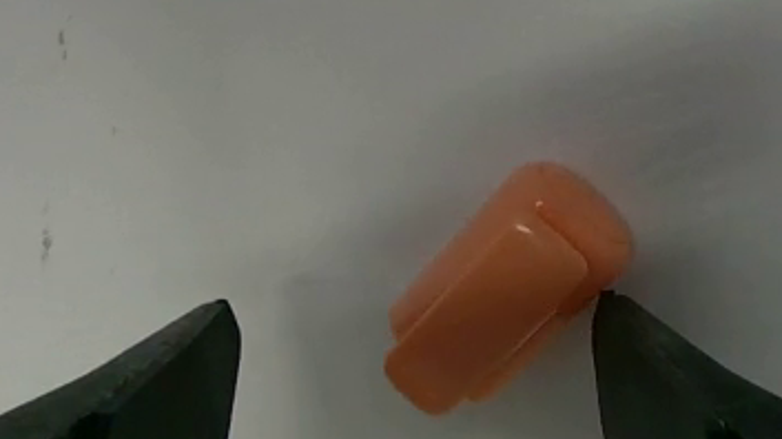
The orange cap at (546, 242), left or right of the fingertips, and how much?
right by 21 millimetres

